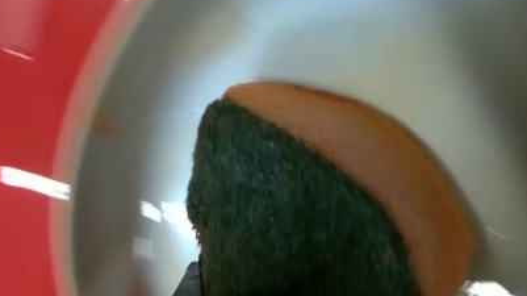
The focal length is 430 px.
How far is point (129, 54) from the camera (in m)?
0.09
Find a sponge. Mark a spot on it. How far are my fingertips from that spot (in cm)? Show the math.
Where the fingertips would meet: at (227, 284), depth ~ 9.5 cm
Sponge: at (329, 222), depth ~ 7.9 cm
Ahead = object depth - fingertip depth = 7.9 - 9.5 = -1.6 cm
Right of the fingertips ~ 1.9 cm
Down from the fingertips ~ -1.7 cm
Total distance = sqrt(ahead**2 + right**2 + down**2) = sqrt((-1.6)**2 + 1.9**2 + (-1.7)**2) = 3.0 cm
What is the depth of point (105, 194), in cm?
10.6
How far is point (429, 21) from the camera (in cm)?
7.8
